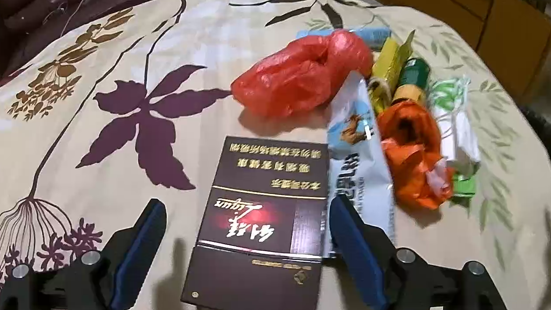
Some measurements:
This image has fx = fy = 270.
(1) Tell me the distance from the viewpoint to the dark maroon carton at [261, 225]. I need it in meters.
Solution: 0.109
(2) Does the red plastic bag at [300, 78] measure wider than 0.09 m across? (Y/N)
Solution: N
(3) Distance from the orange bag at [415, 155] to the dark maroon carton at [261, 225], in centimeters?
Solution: 8.1
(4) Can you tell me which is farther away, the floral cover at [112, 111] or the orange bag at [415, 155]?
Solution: floral cover
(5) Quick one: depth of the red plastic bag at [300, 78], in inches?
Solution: 6.1
